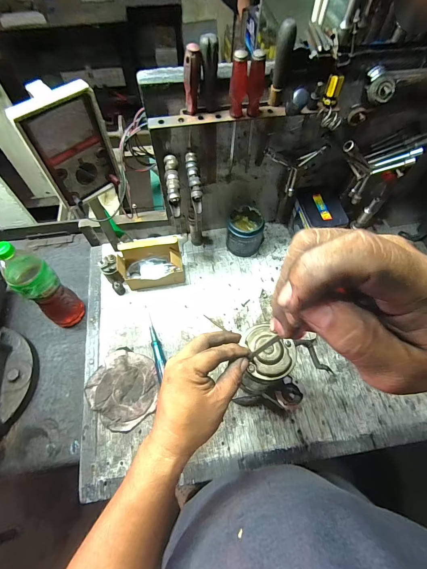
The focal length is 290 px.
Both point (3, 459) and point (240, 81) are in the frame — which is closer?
point (240, 81)

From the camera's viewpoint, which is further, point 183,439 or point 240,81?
point 240,81

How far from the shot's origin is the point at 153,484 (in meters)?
0.295

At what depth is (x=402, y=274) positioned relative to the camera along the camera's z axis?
4.79 inches

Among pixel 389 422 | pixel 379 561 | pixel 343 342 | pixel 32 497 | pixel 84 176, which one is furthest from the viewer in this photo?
pixel 32 497

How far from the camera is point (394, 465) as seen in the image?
130.1 cm

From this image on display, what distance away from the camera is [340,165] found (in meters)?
0.660

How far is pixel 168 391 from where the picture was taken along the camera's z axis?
1.044 feet

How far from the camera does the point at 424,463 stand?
120.8 centimetres

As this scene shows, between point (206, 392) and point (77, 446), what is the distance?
1.442ft

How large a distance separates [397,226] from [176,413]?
82.2 cm

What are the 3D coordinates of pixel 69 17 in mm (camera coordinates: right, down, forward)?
(-972, -1802, 1942)

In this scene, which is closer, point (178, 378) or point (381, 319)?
point (381, 319)

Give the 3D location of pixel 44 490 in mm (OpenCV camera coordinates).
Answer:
(-666, 814, 1132)

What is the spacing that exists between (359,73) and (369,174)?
19.2 cm

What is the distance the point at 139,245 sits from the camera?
0.674 meters

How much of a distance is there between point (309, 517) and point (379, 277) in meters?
0.276

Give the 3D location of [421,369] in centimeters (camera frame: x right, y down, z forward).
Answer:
(10.3, 4.2, 14.2)

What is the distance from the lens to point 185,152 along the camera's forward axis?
57.0cm

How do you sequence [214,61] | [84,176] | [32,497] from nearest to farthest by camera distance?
[214,61]
[84,176]
[32,497]

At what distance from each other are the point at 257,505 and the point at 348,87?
0.641m

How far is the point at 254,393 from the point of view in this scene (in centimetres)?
46.4

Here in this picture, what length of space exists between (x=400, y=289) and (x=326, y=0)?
1.715 ft
